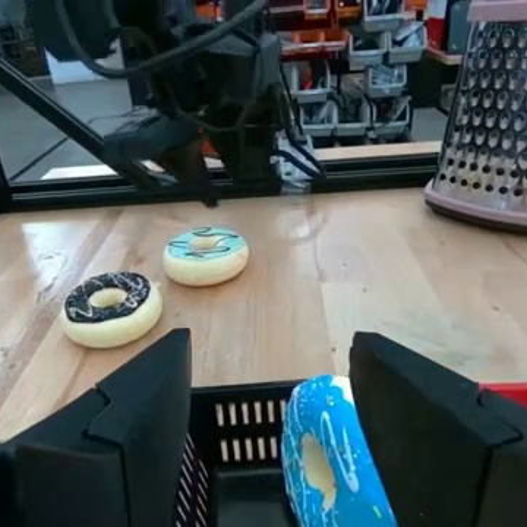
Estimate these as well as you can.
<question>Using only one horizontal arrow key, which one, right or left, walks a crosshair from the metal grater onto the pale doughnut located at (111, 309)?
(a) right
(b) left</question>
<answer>b</answer>
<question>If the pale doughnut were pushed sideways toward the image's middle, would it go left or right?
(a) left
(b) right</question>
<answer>b</answer>
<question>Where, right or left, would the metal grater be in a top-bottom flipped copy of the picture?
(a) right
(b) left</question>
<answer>a</answer>
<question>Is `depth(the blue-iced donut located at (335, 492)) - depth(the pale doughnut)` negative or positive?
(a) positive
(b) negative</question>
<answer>b</answer>
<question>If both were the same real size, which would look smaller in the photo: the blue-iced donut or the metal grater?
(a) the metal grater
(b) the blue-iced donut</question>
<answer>a</answer>
